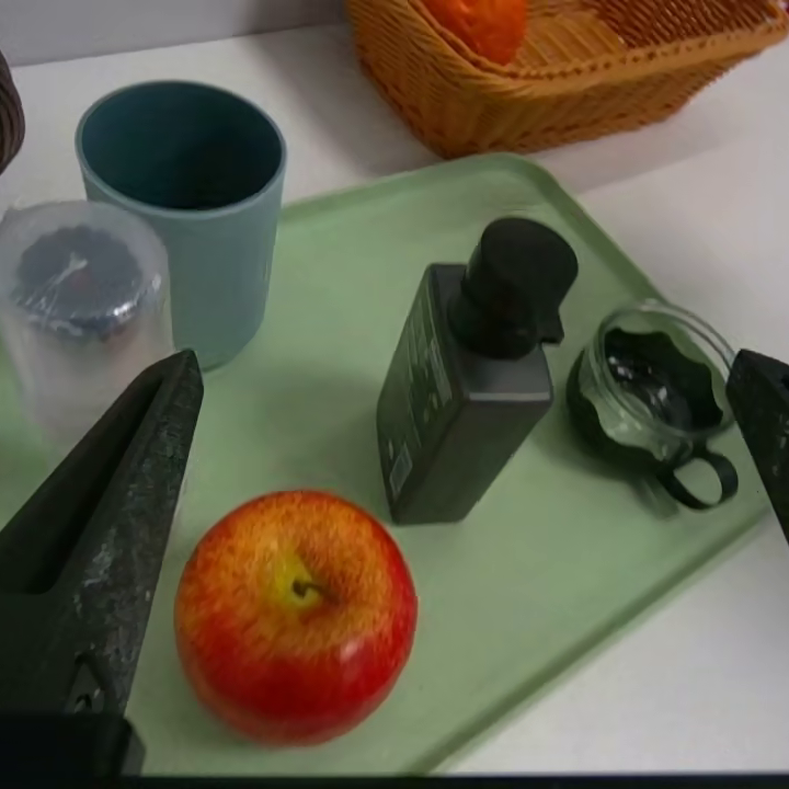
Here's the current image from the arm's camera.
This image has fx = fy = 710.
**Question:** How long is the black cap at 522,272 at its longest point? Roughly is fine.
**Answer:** 45 millimetres

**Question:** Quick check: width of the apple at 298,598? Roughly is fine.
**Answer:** 74 millimetres

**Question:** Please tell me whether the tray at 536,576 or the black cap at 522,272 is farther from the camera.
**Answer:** the tray

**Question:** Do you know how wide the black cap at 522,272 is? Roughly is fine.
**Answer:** 31 millimetres

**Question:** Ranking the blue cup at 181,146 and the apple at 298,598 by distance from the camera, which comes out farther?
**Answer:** the blue cup

